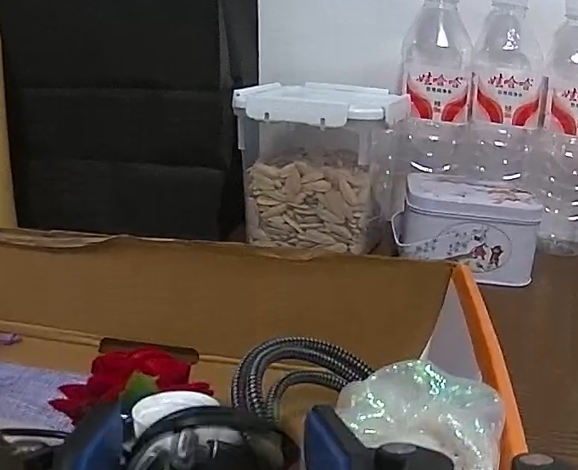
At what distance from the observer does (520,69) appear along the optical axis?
49.7cm

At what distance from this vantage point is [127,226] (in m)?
0.53

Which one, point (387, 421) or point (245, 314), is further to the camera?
point (245, 314)

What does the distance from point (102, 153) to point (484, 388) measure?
0.41m

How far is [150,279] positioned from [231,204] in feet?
0.64

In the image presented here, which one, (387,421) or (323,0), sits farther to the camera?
(323,0)

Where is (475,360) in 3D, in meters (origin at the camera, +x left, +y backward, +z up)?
(-0.073, -0.233, -0.048)

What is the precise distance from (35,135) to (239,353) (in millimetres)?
311

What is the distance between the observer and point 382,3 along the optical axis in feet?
1.77

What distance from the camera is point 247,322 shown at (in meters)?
0.33

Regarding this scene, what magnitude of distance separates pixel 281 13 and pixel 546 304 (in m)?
0.34

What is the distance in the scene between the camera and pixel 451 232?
1.492ft

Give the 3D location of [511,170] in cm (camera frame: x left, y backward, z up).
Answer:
(-19.0, -51.4, 5.6)

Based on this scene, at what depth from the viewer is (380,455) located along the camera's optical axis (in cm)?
10.0

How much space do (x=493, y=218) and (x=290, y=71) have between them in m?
0.24

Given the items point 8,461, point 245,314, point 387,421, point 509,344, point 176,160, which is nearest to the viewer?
point 8,461

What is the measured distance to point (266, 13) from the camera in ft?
1.85

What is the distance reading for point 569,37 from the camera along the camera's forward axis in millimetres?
494

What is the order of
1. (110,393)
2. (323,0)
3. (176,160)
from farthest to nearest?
(323,0)
(176,160)
(110,393)

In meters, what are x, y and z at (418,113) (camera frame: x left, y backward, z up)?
(-0.109, -0.514, 0.102)

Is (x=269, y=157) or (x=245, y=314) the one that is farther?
(x=269, y=157)

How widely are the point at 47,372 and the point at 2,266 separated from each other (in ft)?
0.26

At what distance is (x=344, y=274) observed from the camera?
1.030 feet
